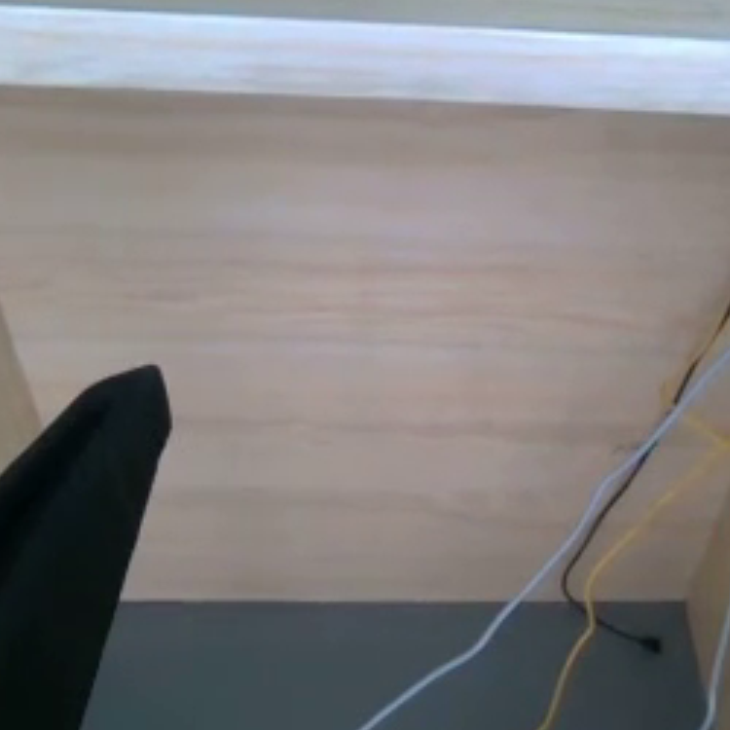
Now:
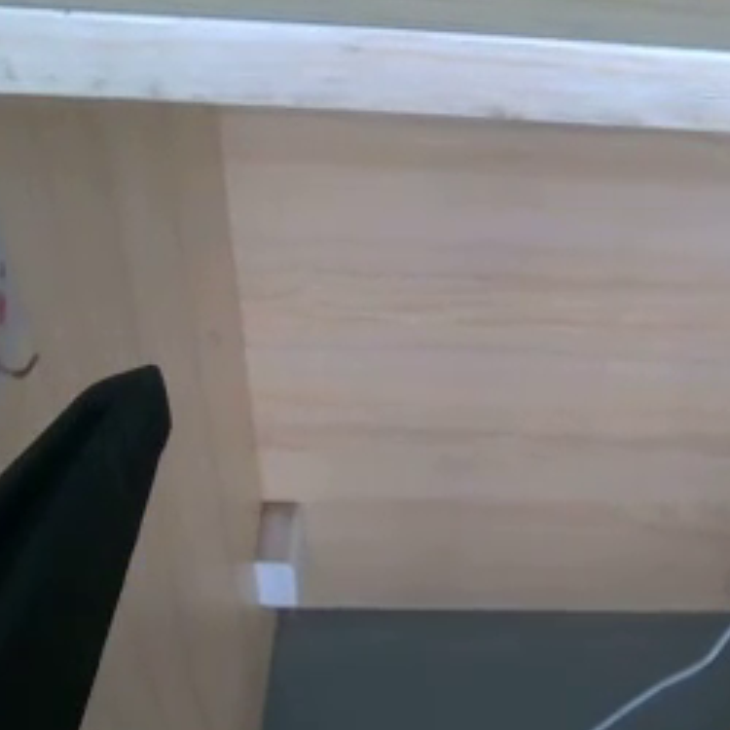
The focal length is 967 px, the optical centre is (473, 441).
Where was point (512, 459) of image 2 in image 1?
[303, 445]
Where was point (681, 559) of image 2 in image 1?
[502, 547]
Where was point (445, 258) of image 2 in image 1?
[182, 243]
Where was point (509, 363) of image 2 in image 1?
[274, 348]
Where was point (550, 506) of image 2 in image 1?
[353, 492]
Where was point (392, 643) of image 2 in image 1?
[217, 629]
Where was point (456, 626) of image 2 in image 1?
[284, 613]
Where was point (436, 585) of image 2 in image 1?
[261, 572]
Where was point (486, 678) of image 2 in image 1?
[305, 664]
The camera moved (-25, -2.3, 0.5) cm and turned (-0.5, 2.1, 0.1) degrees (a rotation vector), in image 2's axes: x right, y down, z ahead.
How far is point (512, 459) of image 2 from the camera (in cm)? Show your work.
Match in image 1: (303, 445)
Lens distortion: small
With the camera's turn undone = (303, 445) rotated by (0.5, -2.1, -0.1) degrees = (266, 437)
Disparity in x = 266 − 512 = -246 px
Pixels from centre = 266 − 473 = -207 px
Depth = (focal length × move right − pixels from centre × move ahead) ÷ disparity = (967 × (-25) − (-207) × 0.5) ÷ (-246) = (-24175 − (-103.5)) ÷ (-246) = -24071.5 ÷ (-246) = 97.9 cm
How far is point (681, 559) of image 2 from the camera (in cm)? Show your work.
Match in image 1: (502, 547)
Lens distortion: small
With the camera's turn undone = (502, 547) rotated by (0.5, -2.1, -0.1) degrees = (467, 538)
Disparity in x = 467 − 681 = -214 px
Pixels from centre = 467 − 473 = -6 px
Depth = (focal length × move right − pixels from centre × move ahead) ÷ disparity = (967 × (-25) − (-6) × 0.5) ÷ (-214) = (-24175 − (-3)) ÷ (-214) = -24172 ÷ (-214) = 113.0 cm
